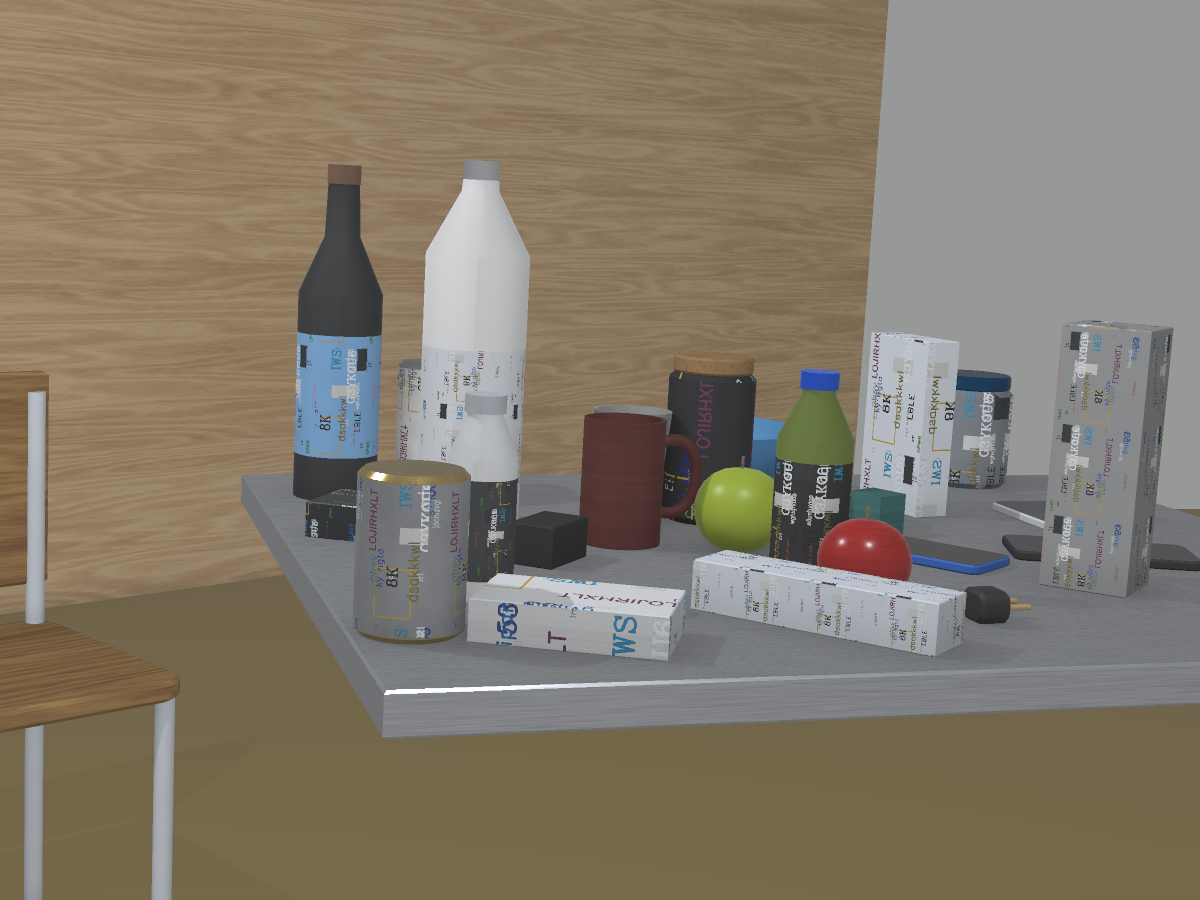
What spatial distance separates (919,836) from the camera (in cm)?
343.1

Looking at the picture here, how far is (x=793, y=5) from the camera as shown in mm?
6472

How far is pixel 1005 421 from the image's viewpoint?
1.914 m

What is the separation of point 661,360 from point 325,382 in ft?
15.254

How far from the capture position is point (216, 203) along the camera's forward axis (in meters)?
4.948

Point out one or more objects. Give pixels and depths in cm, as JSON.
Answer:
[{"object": "box", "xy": [910, 419], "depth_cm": 173.3}]

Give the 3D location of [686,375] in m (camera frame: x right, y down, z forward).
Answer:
(0.077, -0.066, 1.626)

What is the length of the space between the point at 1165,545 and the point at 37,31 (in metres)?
3.636

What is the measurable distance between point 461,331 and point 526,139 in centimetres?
426.2

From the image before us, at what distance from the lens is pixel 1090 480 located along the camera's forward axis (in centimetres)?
143.7

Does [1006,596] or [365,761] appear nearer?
[1006,596]

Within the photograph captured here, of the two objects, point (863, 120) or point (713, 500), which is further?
point (863, 120)

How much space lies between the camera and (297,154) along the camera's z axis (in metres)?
5.107

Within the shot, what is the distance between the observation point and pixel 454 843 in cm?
327.1

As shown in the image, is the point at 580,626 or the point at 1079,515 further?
the point at 1079,515

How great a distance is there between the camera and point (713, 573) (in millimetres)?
1307

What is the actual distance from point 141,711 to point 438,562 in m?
2.937

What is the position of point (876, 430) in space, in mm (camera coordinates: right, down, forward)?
(268, -19, 1780)
